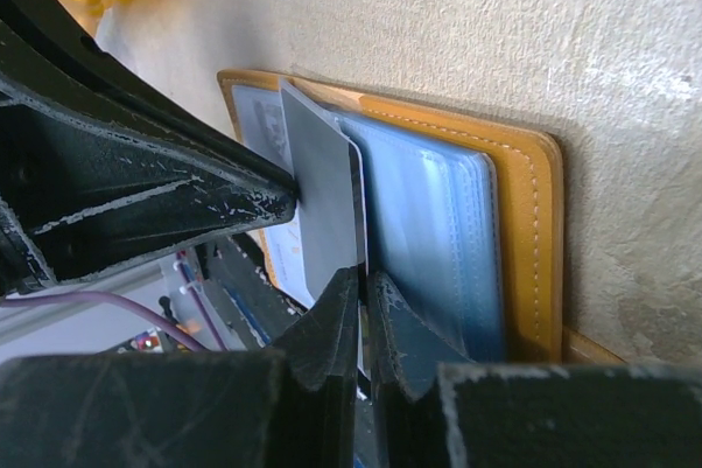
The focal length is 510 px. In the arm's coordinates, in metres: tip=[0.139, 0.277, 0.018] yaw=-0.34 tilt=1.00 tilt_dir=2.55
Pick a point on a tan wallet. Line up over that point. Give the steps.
Tan wallet: pixel (521, 149)
Going straight down, the gripper lands at: (393, 271)
Error right in the image: about 0.040 m
Error up in the image: about 0.062 m
Image right, in the arm's axes = (cos(yaw), sin(yaw)) = (cos(-0.34), sin(-0.34)) = (0.943, -0.333)
Image up, in the arm's axes = (-sin(yaw), cos(yaw)) = (0.333, 0.943)
Move = error right * image right + error up * image up = 0.040 * (0.943, -0.333) + 0.062 * (0.333, 0.943) = (0.058, 0.045) m
New position = tip + move = (0.139, 0.277) + (0.058, 0.045) = (0.197, 0.322) m
Distance to move = sqrt(0.058^2 + 0.045^2) = 0.073 m
Lined up to begin with (within 0.02 m)? 0.073 >= 0.02, so no
